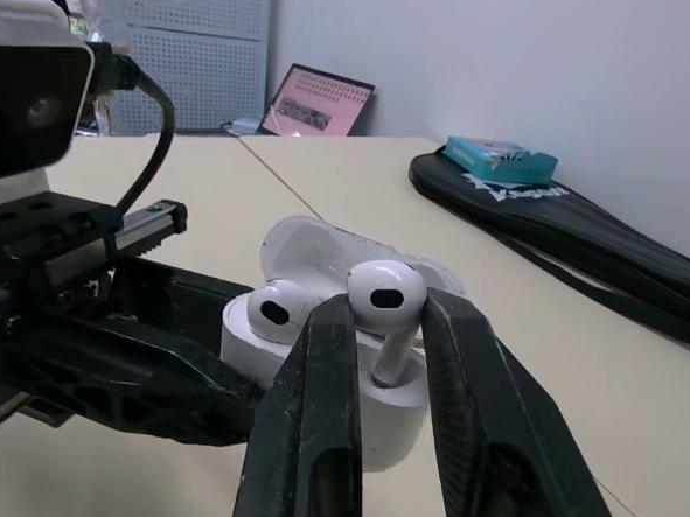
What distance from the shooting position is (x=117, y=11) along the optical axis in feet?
3.65

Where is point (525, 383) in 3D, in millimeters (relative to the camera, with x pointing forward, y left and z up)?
(67, -27, -18)

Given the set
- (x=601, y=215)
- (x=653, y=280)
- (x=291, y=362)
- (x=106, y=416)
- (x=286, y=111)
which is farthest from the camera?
(x=286, y=111)

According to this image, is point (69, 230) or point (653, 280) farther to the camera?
point (653, 280)

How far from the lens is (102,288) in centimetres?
14.6

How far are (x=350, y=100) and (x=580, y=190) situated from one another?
54.5 centimetres

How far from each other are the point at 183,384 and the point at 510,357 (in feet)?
0.23

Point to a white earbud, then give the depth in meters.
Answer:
[387, 291], 0.093 meters

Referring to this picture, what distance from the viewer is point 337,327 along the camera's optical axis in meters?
0.08

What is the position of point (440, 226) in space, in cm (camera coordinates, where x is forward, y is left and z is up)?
(55.8, -11.7, 3.8)

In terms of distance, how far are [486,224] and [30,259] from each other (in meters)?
0.52

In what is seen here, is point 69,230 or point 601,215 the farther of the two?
point 601,215

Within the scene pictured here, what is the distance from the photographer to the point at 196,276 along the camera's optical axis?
0.465 feet

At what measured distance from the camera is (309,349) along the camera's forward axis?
0.242 feet

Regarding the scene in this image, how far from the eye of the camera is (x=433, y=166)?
0.66m

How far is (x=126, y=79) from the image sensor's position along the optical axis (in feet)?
0.49

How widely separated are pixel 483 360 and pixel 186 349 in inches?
2.70

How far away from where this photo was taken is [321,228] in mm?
108
